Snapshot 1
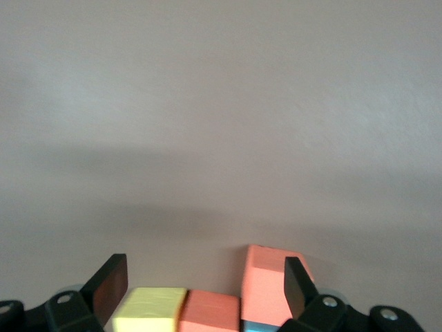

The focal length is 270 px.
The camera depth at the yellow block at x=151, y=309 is 0.30 metres.
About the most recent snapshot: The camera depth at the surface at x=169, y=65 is 0.31 metres.
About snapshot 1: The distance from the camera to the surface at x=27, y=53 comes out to 0.32 metres.
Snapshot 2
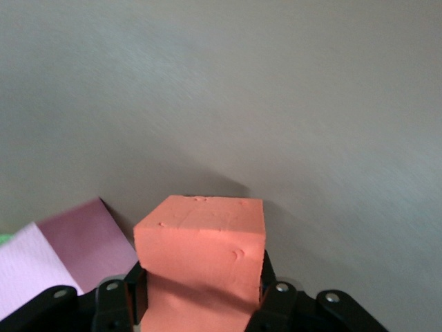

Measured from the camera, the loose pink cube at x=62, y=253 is 0.15 metres away.
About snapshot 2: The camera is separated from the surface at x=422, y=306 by 0.19 metres.
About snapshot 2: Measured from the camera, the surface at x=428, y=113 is 0.17 metres away.
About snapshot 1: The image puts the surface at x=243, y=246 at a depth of 0.32 metres.
